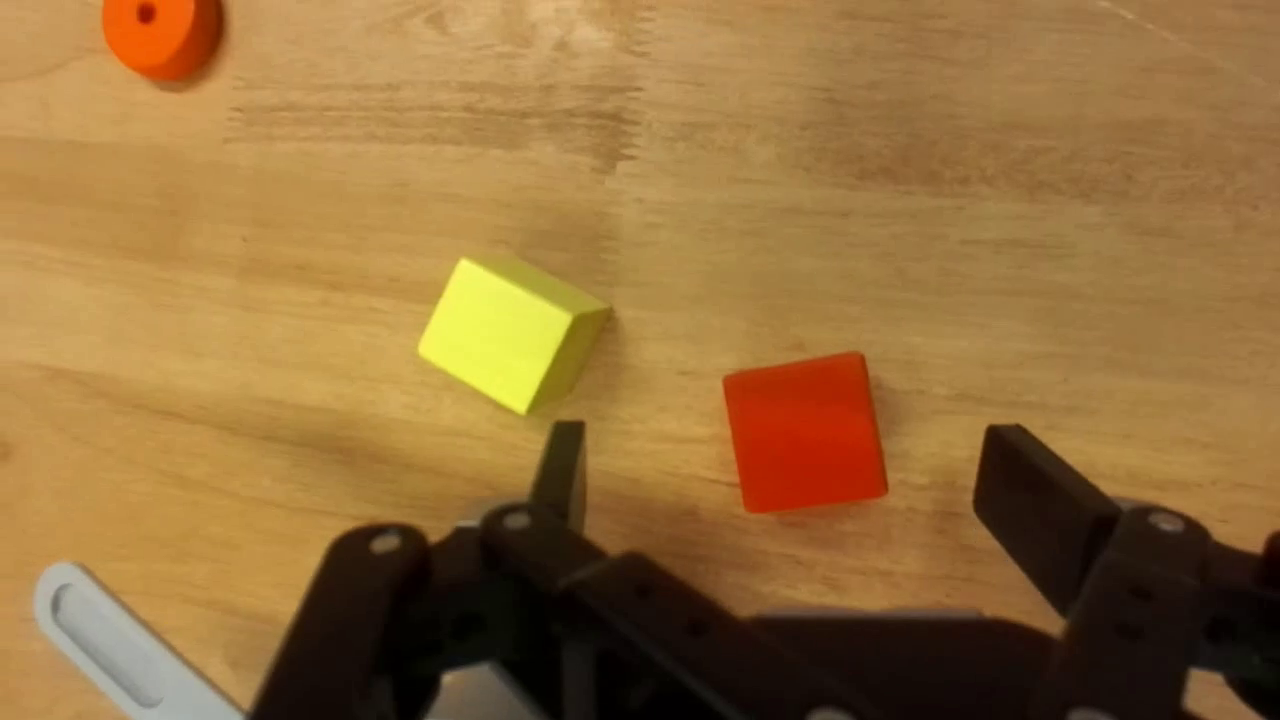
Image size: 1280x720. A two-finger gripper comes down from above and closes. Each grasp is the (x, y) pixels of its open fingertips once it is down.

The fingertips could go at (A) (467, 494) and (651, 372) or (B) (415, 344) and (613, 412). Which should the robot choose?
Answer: B

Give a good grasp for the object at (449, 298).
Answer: [[487, 445], [578, 219]]

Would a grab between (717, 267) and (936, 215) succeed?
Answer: No

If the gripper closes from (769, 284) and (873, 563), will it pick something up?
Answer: Yes

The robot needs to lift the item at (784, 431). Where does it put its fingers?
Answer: [[698, 442], [916, 410]]

